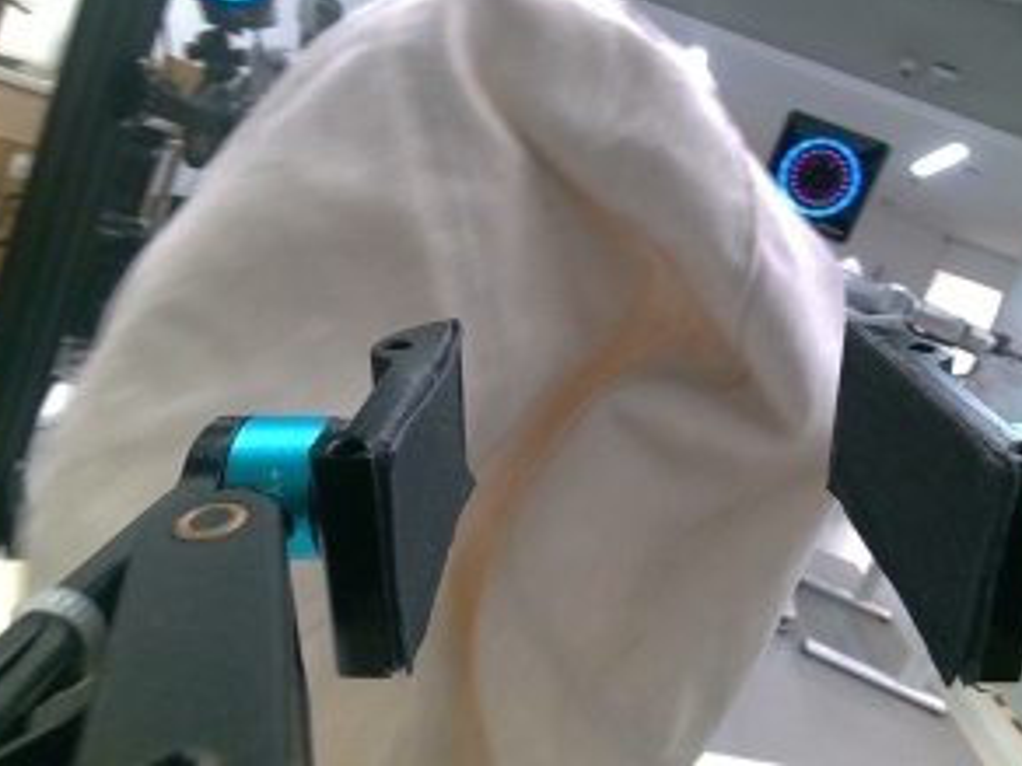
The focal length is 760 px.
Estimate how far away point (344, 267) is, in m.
0.163
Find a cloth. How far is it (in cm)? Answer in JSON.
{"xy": [537, 362], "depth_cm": 17.8}
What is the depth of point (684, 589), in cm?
19.0
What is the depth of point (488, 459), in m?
0.181
